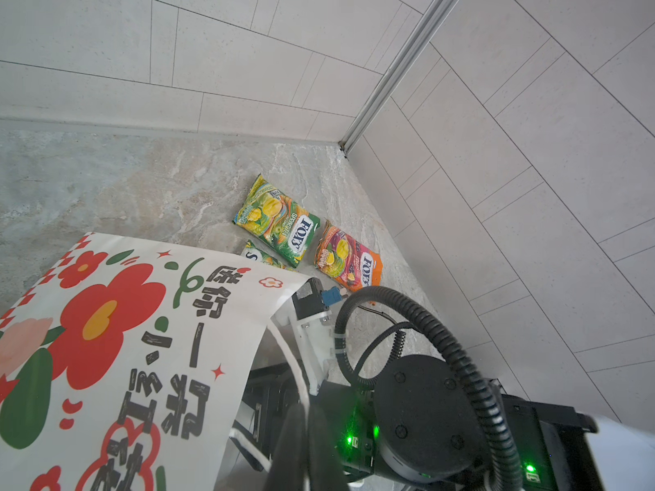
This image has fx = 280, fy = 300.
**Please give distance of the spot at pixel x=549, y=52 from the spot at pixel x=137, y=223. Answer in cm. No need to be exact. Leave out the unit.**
76

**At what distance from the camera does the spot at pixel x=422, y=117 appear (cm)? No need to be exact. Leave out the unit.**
71

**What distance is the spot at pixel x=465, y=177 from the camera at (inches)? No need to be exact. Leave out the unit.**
26

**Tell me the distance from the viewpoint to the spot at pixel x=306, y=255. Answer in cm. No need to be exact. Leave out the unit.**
56

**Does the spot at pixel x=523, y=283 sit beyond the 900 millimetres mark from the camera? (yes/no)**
No

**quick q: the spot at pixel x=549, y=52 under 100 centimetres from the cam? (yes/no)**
Yes

